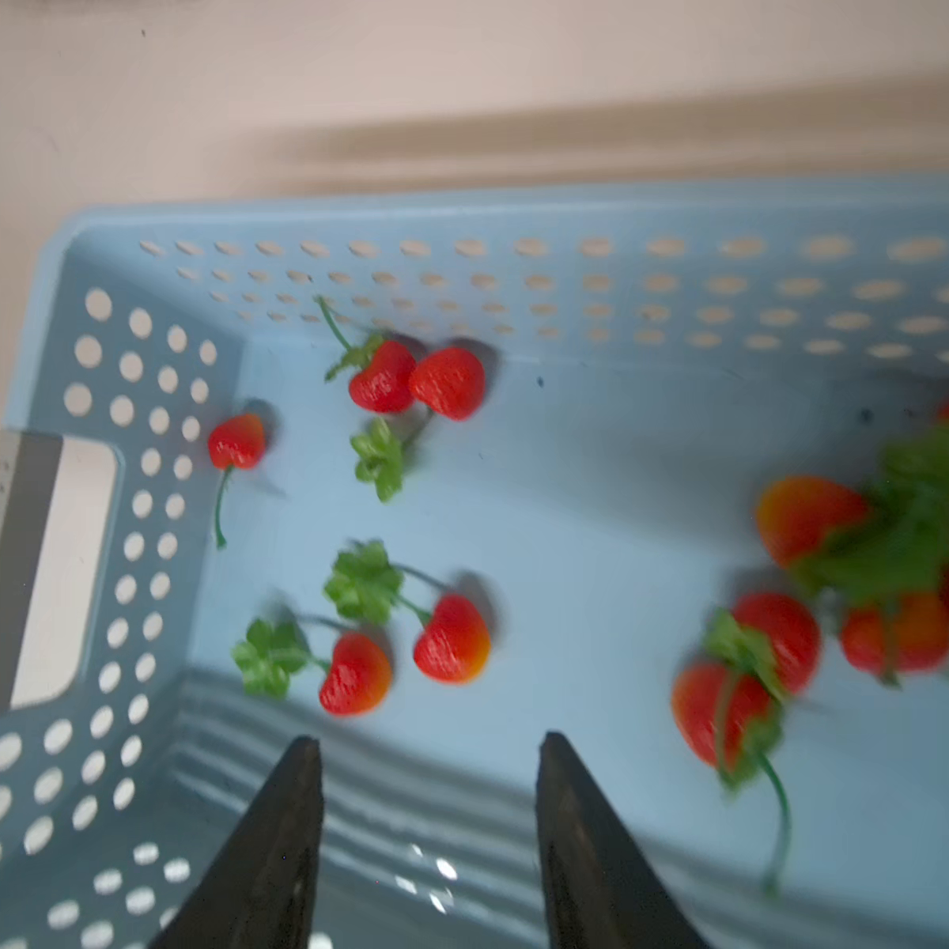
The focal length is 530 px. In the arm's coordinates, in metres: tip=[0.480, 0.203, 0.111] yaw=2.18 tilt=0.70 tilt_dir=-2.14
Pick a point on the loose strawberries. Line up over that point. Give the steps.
Loose strawberries: pixel (451, 641)
Spot straight below the gripper: (495, 677)
Gap right in the picture ~ -0.012 m
Gap up in the picture ~ 0.012 m
Picture right, in the arm's axes = (cos(yaw), sin(yaw)) = (cos(2.18), sin(2.18)) = (-0.572, 0.820)
Picture up, in the arm's axes = (-sin(yaw), cos(yaw)) = (-0.820, -0.572)
Move = gap right * picture right + gap up * picture up = -0.012 * (-0.572, 0.820) + 0.012 * (-0.820, -0.572) = (-0.003, -0.017) m
New position = tip + move = (0.480, 0.203) + (-0.003, -0.017) = (0.477, 0.186) m
Distance to move = sqrt((-0.003)**2 + (-0.017)**2) = 0.017 m
Already lined up (within 0.02 m)? 0.017 < 0.02, so yes
